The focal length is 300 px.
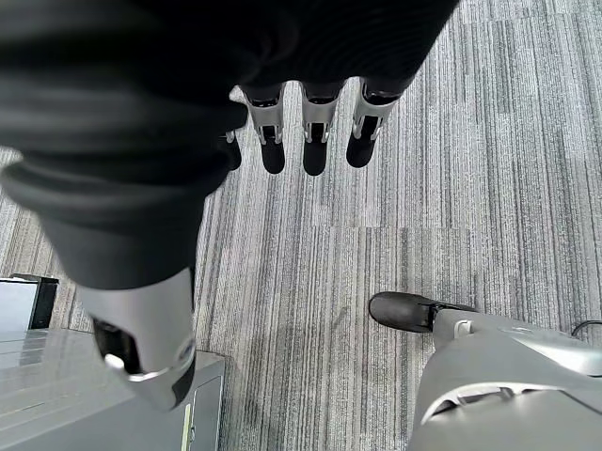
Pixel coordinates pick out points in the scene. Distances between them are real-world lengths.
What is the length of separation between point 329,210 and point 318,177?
0.080 m

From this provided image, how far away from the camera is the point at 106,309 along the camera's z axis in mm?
76

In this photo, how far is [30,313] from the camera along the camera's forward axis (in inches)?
26.80

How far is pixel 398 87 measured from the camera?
0.099 m

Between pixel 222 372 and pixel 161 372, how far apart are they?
21.19 inches

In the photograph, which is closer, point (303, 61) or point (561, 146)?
point (303, 61)

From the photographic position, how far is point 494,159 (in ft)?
1.857

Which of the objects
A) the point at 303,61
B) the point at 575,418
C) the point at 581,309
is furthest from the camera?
the point at 581,309

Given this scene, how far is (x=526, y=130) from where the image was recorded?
56.2cm

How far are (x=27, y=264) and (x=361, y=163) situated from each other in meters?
0.942

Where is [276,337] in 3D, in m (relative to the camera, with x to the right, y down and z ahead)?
(-0.023, 0.196, 0.597)

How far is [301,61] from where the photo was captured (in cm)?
7.5

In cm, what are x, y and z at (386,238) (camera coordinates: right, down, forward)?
(19.4, -0.4, 58.2)

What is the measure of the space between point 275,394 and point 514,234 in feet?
1.746

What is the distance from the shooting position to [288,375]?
57.9 cm

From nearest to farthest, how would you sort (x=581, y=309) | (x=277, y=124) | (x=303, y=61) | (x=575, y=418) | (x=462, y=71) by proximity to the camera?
1. (x=303, y=61)
2. (x=575, y=418)
3. (x=277, y=124)
4. (x=581, y=309)
5. (x=462, y=71)

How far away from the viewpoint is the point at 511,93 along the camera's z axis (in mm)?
581

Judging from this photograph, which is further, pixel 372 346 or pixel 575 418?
pixel 372 346

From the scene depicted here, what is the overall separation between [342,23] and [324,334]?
56.3cm

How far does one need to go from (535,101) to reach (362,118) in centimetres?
64.5

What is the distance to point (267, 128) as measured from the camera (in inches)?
6.25

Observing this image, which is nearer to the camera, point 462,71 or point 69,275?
point 69,275

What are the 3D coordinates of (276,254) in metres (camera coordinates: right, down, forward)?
(-0.024, 0.030, 0.629)
